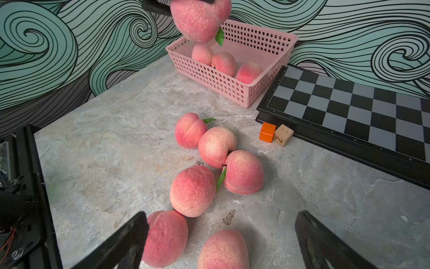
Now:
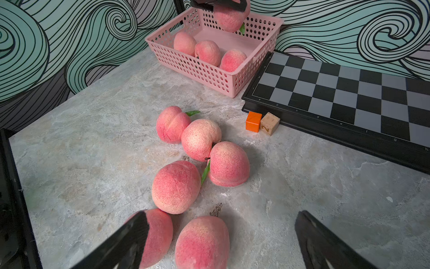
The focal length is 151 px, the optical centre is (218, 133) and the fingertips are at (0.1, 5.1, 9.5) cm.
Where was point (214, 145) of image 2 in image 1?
[230, 152]
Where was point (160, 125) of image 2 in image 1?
[178, 130]
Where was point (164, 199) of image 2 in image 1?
[183, 201]
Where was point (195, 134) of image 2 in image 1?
[212, 141]
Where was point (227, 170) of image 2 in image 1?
[244, 178]
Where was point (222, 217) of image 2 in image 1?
[235, 223]
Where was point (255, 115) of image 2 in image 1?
[270, 126]
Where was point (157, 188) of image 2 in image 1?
[176, 190]
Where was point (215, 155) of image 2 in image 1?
[232, 162]
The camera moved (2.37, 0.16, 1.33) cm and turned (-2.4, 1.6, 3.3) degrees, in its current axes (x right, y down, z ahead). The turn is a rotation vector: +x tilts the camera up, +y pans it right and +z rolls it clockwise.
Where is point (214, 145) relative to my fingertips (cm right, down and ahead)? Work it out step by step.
Same point in image 1: (230, 152)
Lens distortion: small
With the camera's turn undone = (230, 152) rotated by (2.4, -1.6, -3.3) degrees = (227, 145)
Parallax in x = 227 − 214 = 13 px
Pixels from centre = 227 − 218 = 9 px
Depth = (focal length × move right − pixels from centre × move ahead) / parallax = (151 × 2.37 − 9 × 1.33) / 13 = (357.87 − 11.97) / 13 = 345.9 / 13 = 26.6 cm
Right of the camera = (x − centre x) × depth / focal length = (214 − 218) × 26.6 / 151 = -0.7 cm
Down from the camera = (y − centre y) × depth / focal length = (145 − 133) × 26.6 / 151 = 2.1 cm
From the fingertips = (right, down, depth) − fingertips = (-0.7, 2.1, 26.6) − (0.1, 5.1, 9.5) = (-0.8, -3.0, 17.1) cm
Is that point where the fingertips would close? no
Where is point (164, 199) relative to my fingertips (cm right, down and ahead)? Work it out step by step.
Same point in image 1: (183, 201)
Lens distortion: small
With the camera's turn undone = (183, 201) rotated by (2.4, -1.6, -3.3) degrees = (183, 196)
Parallax in x = 183 − 164 = 19 px
Pixels from centre = 183 − 218 = -35 px
Depth = (focal length × move right − pixels from centre × move ahead) / parallax = (151 × 2.37 − (-35) × 1.33) / 19 = (357.87 − (-46.55)) / 19 = 404.42 / 19 = 21.3 cm
Right of the camera ≈ -7.7 cm
Down from the camera ≈ 8.7 cm
From the fingertips = (right, down, depth) − fingertips = (-7.7, 8.7, 21.3) − (0.1, 5.1, 9.5) = (-7.8, 3.6, 11.8) cm
Is that point where the fingertips would close? no
